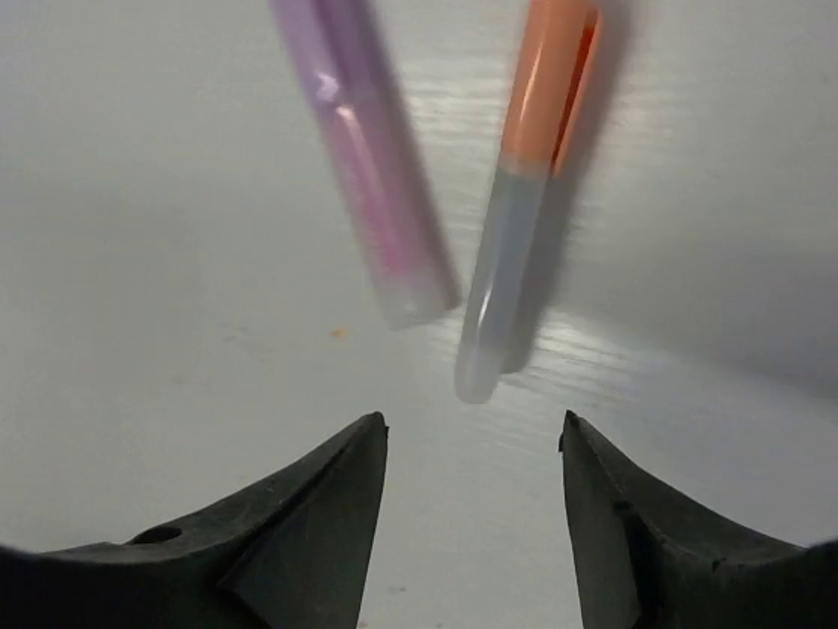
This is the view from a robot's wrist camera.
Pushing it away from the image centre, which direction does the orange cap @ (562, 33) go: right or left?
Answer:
Right.
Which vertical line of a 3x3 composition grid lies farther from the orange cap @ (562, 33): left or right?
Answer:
Left.
